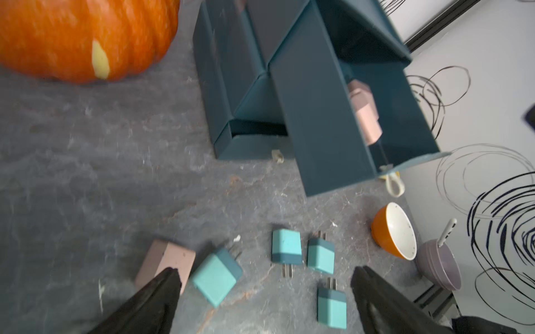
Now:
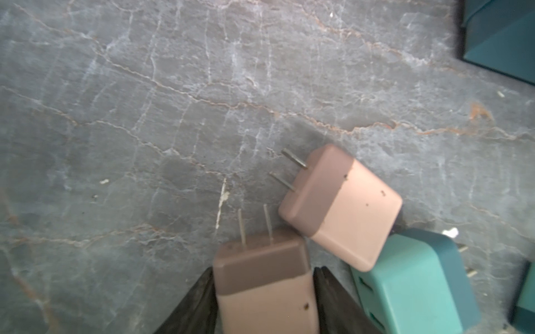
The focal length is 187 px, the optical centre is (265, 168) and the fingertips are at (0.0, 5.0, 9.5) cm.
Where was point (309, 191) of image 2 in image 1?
[144, 269]
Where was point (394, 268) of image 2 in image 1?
[200, 273]
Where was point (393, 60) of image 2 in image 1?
[186, 172]
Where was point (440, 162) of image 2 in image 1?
[223, 209]
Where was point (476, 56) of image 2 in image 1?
[222, 158]
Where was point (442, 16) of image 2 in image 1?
[205, 142]
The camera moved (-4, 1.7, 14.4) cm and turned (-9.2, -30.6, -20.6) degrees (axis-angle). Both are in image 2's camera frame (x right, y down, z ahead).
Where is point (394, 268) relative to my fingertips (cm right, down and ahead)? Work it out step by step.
Match in image 1: (200, 273)
Lens distortion: small
Without the rotation = (200, 273) rotated by (9.2, 30.6, 20.6) degrees = (278, 222)
Parallax in x = 278 - 394 = -116 px
Pixels from centre = 278 - 265 = 13 px
Depth = (focal length · move right - pixels from centre · move ahead) / parallax = (187 · (-4) - 13 · 14.4) / (-116) = (-748 - 187.2) / (-116) = -935.2 / (-116) = 8.1 cm
Right of the camera ≈ 5.6 cm
Down from the camera ≈ 4.0 cm
From the fingertips = (right, down, depth) - fingertips = (5.6, 4.0, 8.1) - (0.0, 5.0, 9.5) = (5.6, -1.0, -1.4) cm
Would the fingertips close on that exact spot? no
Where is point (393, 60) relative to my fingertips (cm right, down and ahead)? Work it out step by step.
Match in image 1: (186, 172)
Lens distortion: small
Without the rotation = (186, 172) rotated by (9.2, 30.6, 20.6) degrees = (297, 133)
Parallax in x = 297 - 393 = -96 px
Pixels from centre = 297 - 265 = 32 px
Depth = (focal length · move right - pixels from centre · move ahead) / parallax = (187 · (-4) - 32 · 14.4) / (-96) = (-748 - 460.8) / (-96) = -1208.8 / (-96) = 12.6 cm
Right of the camera ≈ 8.6 cm
Down from the camera ≈ -6.9 cm
From the fingertips = (right, down, depth) - fingertips = (8.6, -6.9, 12.6) - (0.0, 5.0, 9.5) = (8.6, -11.9, 3.1) cm
Would the fingertips close on that exact spot? no
